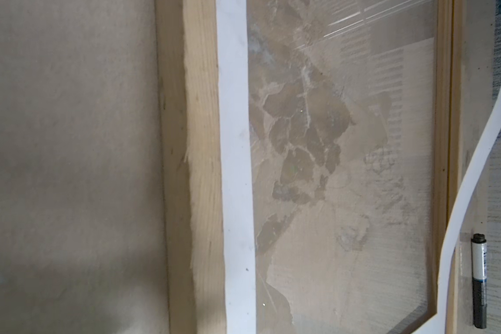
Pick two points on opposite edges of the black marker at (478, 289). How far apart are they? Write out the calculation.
Real span ≈ 14.6 cm
Endpoints: (478, 233), (479, 328)
Span in the image = sqrt((479 - 478)^2 + (328 - 233)^2) = 95 px
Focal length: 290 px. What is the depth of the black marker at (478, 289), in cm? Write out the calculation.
Distance = focal length * real span / span in the image = 290 * 14.6 / 95 = 44.6 cm
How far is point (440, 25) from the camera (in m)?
0.303
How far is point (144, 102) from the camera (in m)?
0.111
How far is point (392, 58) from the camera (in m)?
0.240
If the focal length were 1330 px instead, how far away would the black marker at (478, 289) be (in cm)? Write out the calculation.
Distance = focal length * real span / span in the image = 1330 * 14.6 / 95 = 204.4 cm
